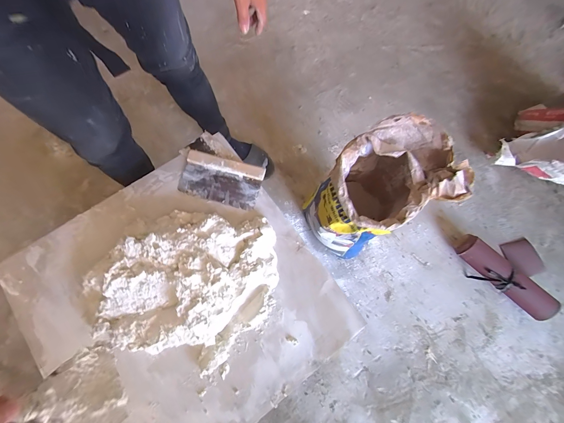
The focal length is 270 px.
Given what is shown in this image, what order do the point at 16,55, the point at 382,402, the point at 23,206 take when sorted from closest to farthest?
the point at 16,55
the point at 382,402
the point at 23,206

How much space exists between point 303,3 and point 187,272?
129.8cm

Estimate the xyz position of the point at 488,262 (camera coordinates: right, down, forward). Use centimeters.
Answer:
(67.6, 16.6, 88.7)

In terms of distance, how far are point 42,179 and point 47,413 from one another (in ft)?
3.029

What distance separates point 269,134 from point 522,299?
1.008m

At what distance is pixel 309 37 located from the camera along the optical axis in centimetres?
119.5

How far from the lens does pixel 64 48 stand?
1.355 ft

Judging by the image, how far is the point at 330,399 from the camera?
826mm

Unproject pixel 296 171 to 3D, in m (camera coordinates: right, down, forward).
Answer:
(0.055, -0.149, 1.016)

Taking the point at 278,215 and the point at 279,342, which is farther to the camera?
the point at 278,215

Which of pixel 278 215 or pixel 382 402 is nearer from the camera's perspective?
pixel 278 215

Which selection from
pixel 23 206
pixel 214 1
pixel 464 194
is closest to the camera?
pixel 464 194

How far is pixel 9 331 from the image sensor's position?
85.2 centimetres

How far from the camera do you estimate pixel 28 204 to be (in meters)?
0.951

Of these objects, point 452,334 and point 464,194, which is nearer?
point 464,194

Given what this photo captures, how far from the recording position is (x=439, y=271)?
0.931 meters

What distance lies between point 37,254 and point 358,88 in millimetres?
1151

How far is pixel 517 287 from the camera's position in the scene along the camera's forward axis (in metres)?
0.844

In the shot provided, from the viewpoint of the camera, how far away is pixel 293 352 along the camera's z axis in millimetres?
570

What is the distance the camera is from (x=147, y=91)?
1.070 meters

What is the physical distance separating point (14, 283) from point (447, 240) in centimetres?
121.4

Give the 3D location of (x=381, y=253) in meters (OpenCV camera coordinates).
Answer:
(0.350, 0.147, 0.948)

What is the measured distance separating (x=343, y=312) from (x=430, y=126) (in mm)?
430
